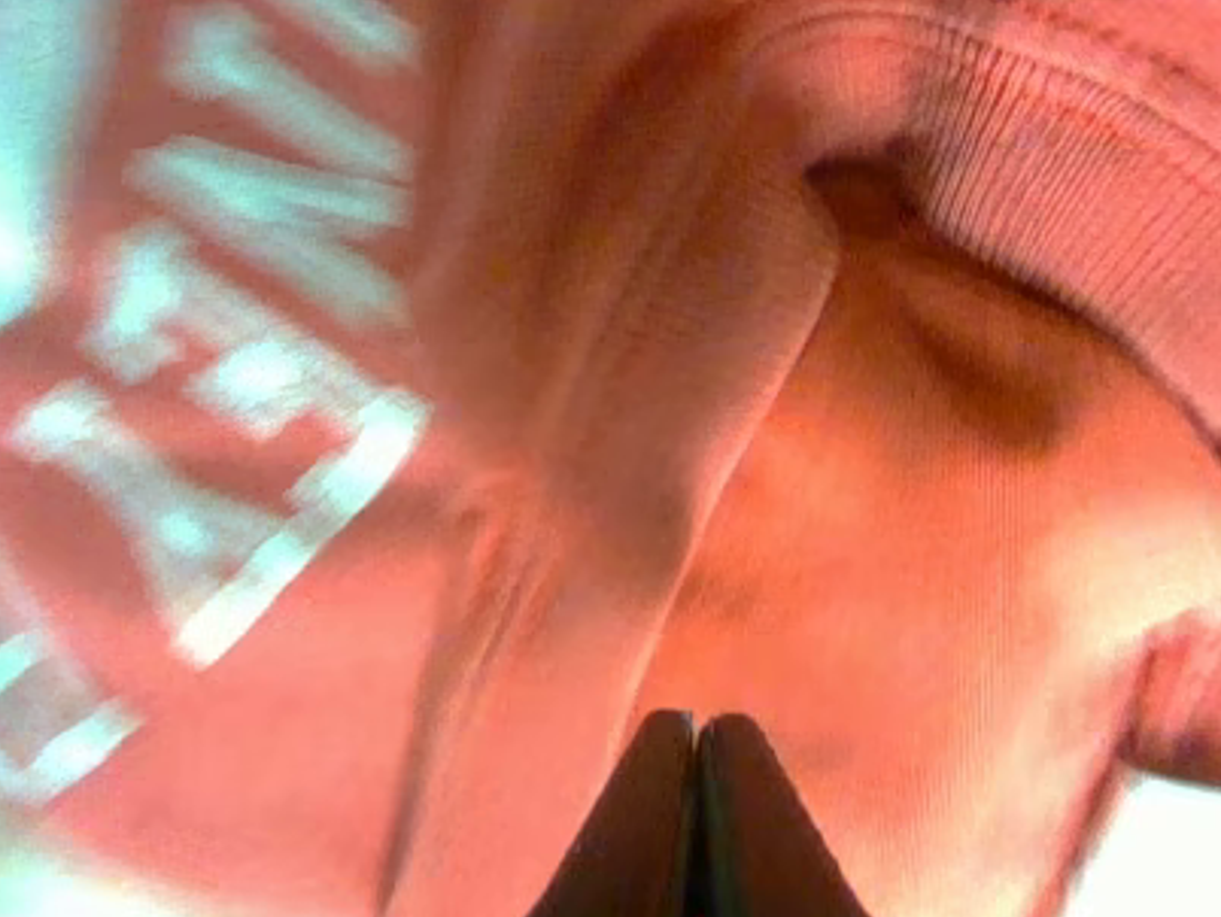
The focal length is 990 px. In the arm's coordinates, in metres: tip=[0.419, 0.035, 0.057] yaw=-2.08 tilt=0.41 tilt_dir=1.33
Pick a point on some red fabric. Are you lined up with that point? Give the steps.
Red fabric: pixel (888, 405)
Spot straight below the gripper: (855, 457)
Offset right in the picture ~ 0.003 m
Offset up in the picture ~ 0.006 m
Picture right, in the arm's axes = (cos(yaw), sin(yaw)) = (cos(-2.08), sin(-2.08)) = (-0.487, -0.873)
Picture up, in the arm's axes = (-sin(yaw), cos(yaw)) = (0.873, -0.487)
Move = offset right * picture right + offset up * picture up = 0.003 * (-0.487, -0.873) + 0.006 * (0.873, -0.487) = (0.004, -0.006) m
New position = tip + move = (0.419, 0.035) + (0.004, -0.006) = (0.423, 0.029) m
Length of the move = sqrt(0.004**2 + (-0.006)**2) = 0.007 m
Lined up (within 0.02 m)? 0.007 < 0.02, so yes
